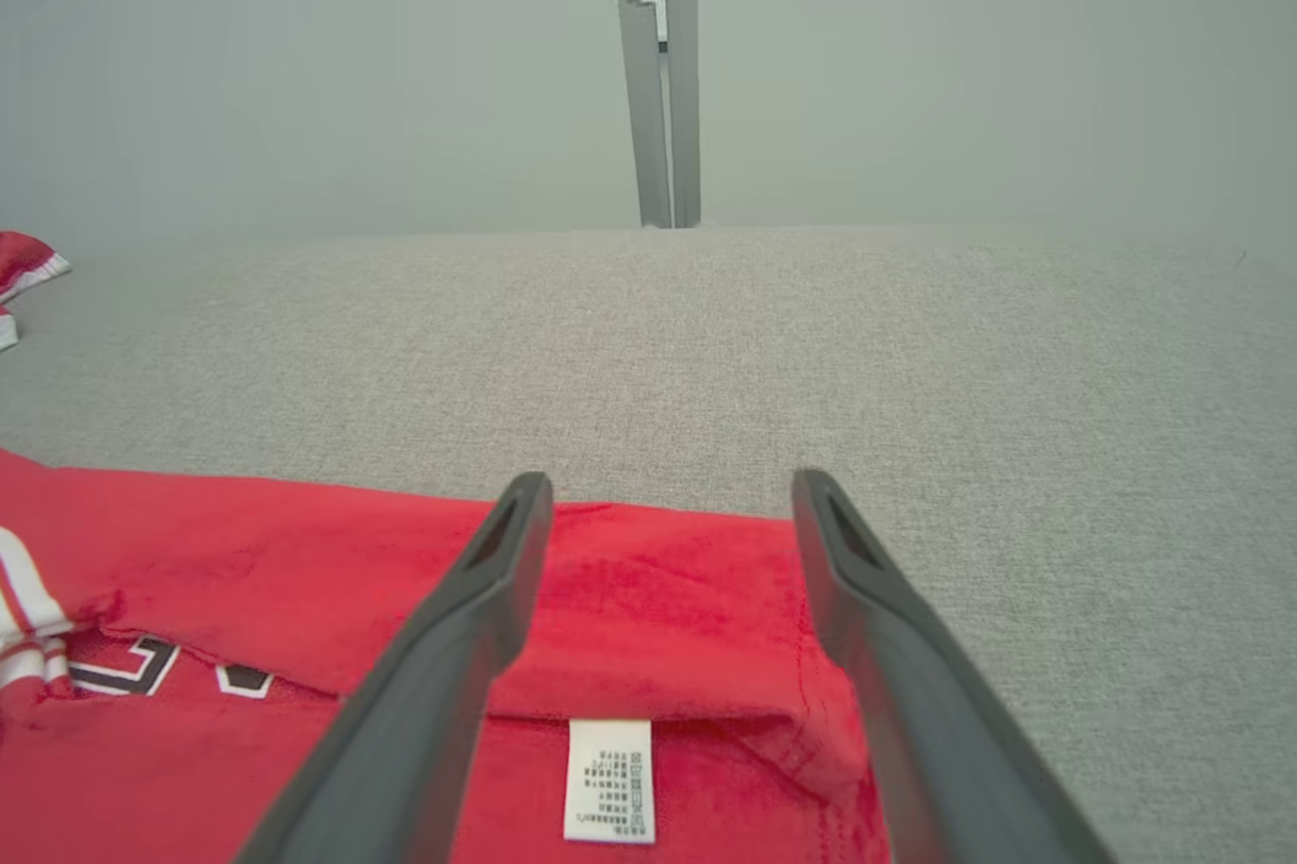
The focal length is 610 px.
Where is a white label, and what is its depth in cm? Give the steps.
Position in the image: (610, 779)
Edges: (567, 781), (653, 781)
Size in pixels = 653 - 567 = 86 px
Physical size ≈ 2.5 cm
Distance = focal length · physical size / size in pixels = 610 · 2.5 / 86 = 17.7 cm
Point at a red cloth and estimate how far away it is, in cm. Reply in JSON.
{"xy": [649, 588], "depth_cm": 20.4}
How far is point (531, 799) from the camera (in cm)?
17.4
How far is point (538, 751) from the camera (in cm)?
18.2
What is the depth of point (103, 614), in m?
0.214
